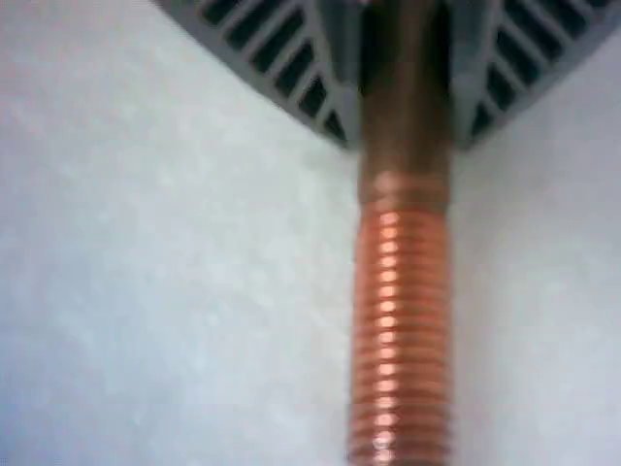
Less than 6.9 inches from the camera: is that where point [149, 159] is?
Yep.
